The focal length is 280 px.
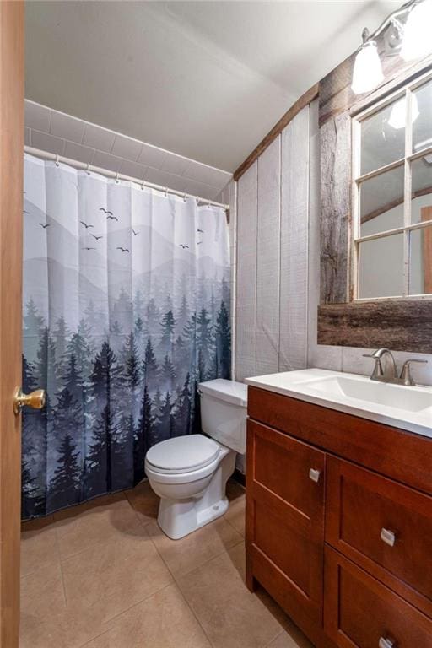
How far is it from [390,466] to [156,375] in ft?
4.32

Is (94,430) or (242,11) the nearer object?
(242,11)

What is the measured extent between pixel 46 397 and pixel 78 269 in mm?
679

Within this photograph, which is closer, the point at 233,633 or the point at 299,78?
the point at 233,633

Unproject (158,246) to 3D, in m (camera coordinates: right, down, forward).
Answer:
(-0.36, -0.48, 1.70)

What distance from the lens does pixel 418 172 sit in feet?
3.33

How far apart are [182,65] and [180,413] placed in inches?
71.1

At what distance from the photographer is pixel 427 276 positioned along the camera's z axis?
0.99 m

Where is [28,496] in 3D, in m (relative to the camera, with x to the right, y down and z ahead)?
(-0.95, 0.87, 1.39)

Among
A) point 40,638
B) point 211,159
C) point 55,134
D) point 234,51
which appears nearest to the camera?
point 40,638

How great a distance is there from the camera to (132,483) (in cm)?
165

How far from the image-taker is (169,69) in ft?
3.95

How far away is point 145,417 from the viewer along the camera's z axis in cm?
168

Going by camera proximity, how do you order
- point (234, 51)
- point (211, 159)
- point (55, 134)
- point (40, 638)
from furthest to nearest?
1. point (211, 159)
2. point (55, 134)
3. point (234, 51)
4. point (40, 638)

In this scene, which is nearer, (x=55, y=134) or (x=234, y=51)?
(x=234, y=51)

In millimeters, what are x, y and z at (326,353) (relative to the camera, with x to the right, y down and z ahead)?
(524, 137, 1298)

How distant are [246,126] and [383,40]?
26.1 inches

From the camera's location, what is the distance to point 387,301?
1.07m

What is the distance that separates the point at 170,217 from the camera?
174cm

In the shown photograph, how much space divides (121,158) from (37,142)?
16.3 inches

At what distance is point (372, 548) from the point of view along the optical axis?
684 millimetres

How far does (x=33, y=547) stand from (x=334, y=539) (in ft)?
4.53

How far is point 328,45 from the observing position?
3.62ft
